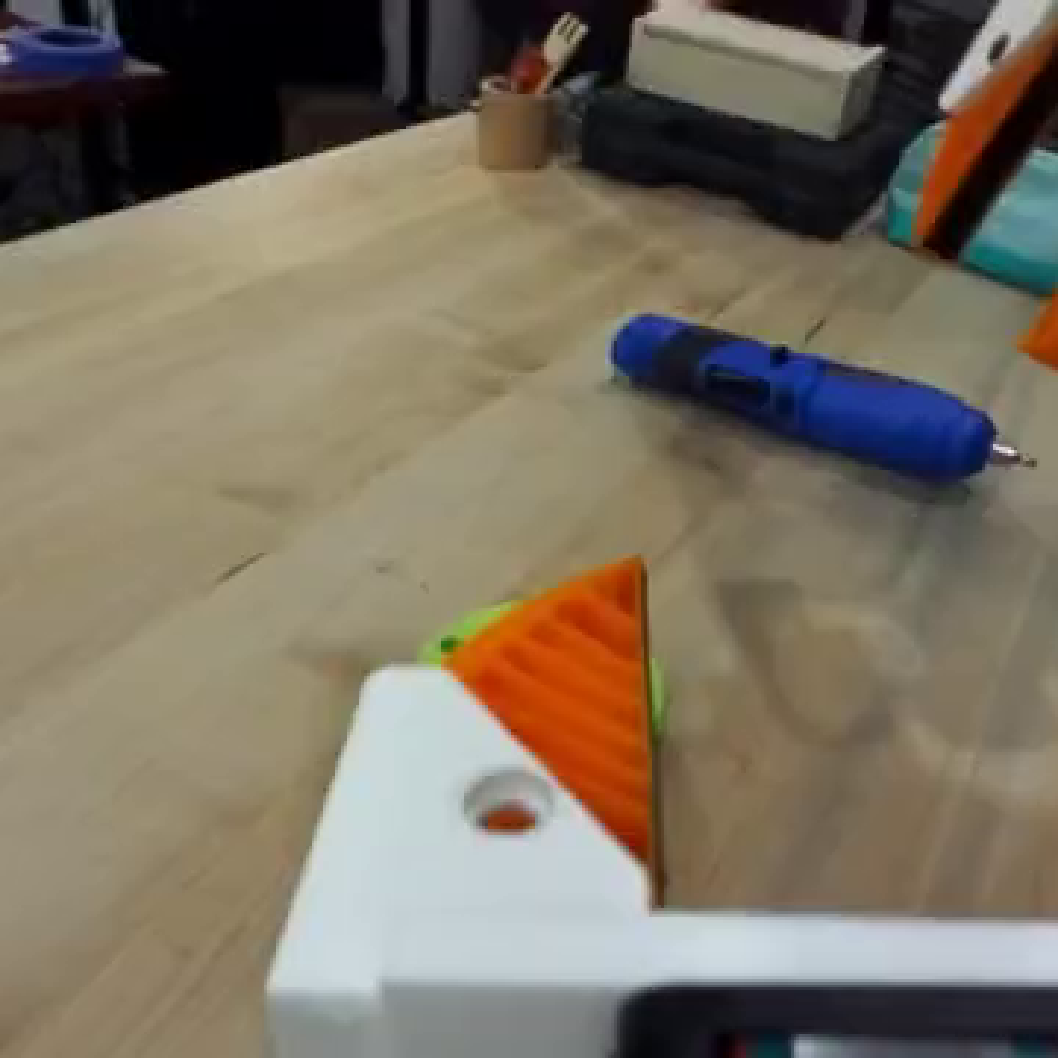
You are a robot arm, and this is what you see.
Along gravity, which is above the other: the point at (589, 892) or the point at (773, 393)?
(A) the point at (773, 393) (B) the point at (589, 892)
B

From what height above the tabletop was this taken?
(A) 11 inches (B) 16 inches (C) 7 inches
A

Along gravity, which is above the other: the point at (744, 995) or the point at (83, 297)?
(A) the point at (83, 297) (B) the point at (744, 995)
B

